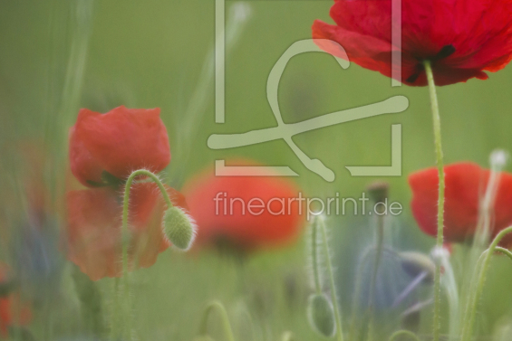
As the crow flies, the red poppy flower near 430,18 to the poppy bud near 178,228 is 0.12 m.
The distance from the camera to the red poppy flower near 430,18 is 0.33 m.
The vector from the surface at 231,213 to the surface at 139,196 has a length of 0.08 m.
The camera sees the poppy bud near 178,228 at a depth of 0.30 m.
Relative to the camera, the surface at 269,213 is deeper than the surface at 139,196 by 0.07 m.
